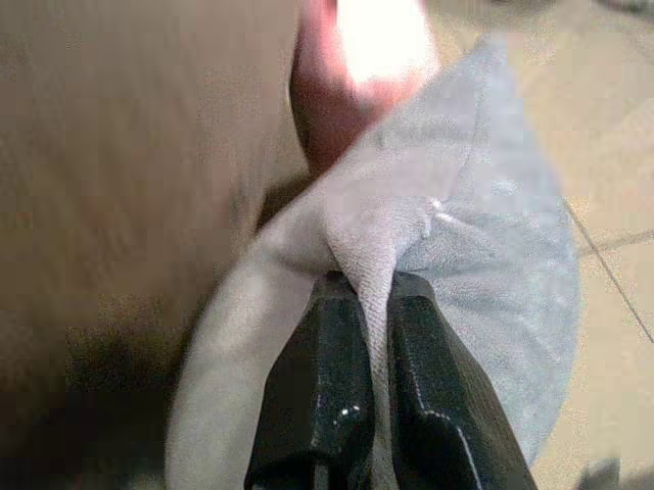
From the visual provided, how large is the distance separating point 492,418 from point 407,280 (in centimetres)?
3.1

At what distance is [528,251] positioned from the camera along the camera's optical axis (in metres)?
0.134

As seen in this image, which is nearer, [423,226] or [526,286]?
[423,226]

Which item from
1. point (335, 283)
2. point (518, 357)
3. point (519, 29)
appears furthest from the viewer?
point (519, 29)

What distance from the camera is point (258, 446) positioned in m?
0.060

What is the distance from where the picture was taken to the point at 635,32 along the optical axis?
110.7 centimetres

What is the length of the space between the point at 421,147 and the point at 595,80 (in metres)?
1.043

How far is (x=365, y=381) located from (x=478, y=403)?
0.056 feet

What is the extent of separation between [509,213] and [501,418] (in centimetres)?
8.6

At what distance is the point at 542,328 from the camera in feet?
0.428

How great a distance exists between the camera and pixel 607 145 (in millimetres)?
864

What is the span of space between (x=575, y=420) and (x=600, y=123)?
656 mm

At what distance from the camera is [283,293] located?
0.408 ft

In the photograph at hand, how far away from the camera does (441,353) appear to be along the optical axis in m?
0.067

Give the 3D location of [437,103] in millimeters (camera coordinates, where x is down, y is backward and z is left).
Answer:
(-60, -176, -45)

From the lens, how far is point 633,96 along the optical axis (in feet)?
3.134

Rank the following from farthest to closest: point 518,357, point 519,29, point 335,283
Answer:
1. point 519,29
2. point 518,357
3. point 335,283

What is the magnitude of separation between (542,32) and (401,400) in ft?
3.920

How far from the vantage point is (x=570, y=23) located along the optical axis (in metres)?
1.054

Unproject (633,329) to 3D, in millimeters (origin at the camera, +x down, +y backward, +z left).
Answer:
(131, -659, -479)

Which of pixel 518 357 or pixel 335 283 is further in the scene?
pixel 518 357

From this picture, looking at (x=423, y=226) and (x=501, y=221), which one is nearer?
(x=423, y=226)

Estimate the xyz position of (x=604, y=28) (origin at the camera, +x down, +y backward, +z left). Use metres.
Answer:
(-0.568, -1.082, -0.713)
